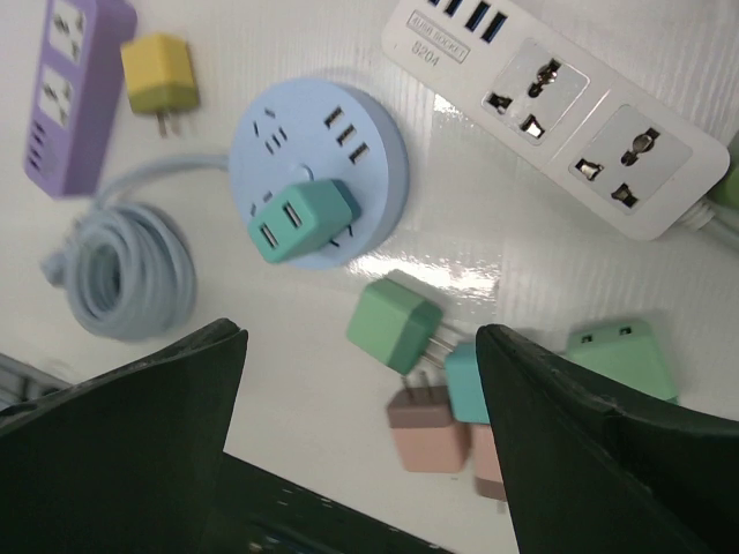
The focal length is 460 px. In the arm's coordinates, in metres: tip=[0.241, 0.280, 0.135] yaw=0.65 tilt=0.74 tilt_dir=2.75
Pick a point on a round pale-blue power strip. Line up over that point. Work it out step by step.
Round pale-blue power strip: at (312, 129)
Where the gripper would land: (454, 258)
Offset right in the picture ≈ -0.075 m
Offset up in the picture ≈ 0.070 m
Picture right, in the arm's axes = (cos(yaw), sin(yaw)) = (cos(0.65), sin(0.65)) = (0.796, 0.605)
Picture up, in the arm's axes = (-sin(yaw), cos(yaw)) = (-0.605, 0.796)
Move = offset right × picture right + offset up × picture up = -0.075 × (0.796, 0.605) + 0.070 × (-0.605, 0.796) = (-0.102, 0.010) m
Goal = tip + move = (0.241, 0.280) + (-0.102, 0.010) = (0.139, 0.290) m
Length of the move = √((-0.102)² + 0.010²) = 0.102 m
Already lined up (within 0.02 m)? 0.102 ≥ 0.02, so no
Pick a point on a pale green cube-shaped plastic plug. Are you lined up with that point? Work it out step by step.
Pale green cube-shaped plastic plug: at (394, 323)
Where the gripper would land: (454, 258)
Offset right in the picture ≈ -0.026 m
Offset up in the picture ≈ -0.036 m
Picture right, in the arm's axes = (cos(yaw), sin(yaw)) = (cos(0.65), sin(0.65)) = (0.796, 0.605)
Picture up, in the arm's axes = (-sin(yaw), cos(yaw)) = (-0.605, 0.796)
Move = offset right × picture right + offset up × picture up = -0.026 × (0.796, 0.605) + (-0.036) × (-0.605, 0.796) = (0.001, -0.044) m
Goal = tip + move = (0.241, 0.280) + (0.001, -0.044) = (0.242, 0.236) m
Length of the move = √(0.001² + (-0.044)²) = 0.044 m
Lined up (within 0.02 m)? 0.044 ≥ 0.02, so no
